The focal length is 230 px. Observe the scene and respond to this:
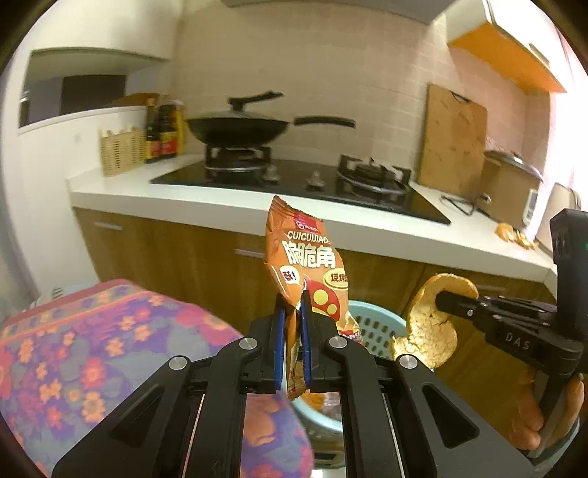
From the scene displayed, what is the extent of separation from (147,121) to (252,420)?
39.27 inches

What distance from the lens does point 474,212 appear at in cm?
57.5

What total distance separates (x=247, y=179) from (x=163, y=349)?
1.310 ft

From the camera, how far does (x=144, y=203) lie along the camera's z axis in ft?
1.34

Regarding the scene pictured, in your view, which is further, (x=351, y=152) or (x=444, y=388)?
(x=351, y=152)

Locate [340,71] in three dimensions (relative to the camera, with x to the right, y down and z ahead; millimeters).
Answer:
(183, -681, 692)

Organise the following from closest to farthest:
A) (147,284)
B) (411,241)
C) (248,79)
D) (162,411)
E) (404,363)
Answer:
(162,411)
(404,363)
(411,241)
(147,284)
(248,79)

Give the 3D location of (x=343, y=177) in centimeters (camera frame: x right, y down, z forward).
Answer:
(13.8, -18.6, 60.9)

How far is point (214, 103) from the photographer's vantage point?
2.680 ft

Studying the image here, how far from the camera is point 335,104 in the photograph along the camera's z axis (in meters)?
0.77

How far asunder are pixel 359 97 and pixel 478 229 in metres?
0.66

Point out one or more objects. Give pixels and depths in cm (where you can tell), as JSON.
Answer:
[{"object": "white counter", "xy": [367, 235], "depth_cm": 36.4}, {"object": "orange snack bag", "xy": [312, 268]}, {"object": "cutting board", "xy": [452, 136], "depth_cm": 68.2}, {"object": "basket", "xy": [375, 324], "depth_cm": 43.2}, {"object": "black wok", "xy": [238, 129], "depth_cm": 52.5}, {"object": "flowered cloth", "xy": [91, 349]}]

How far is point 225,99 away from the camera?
80.7cm

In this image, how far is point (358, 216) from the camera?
15.40 inches

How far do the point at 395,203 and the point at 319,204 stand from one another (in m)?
0.19

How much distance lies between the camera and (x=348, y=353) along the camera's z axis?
0.227ft

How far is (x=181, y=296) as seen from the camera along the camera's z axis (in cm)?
55.4

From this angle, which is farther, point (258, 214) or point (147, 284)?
point (147, 284)
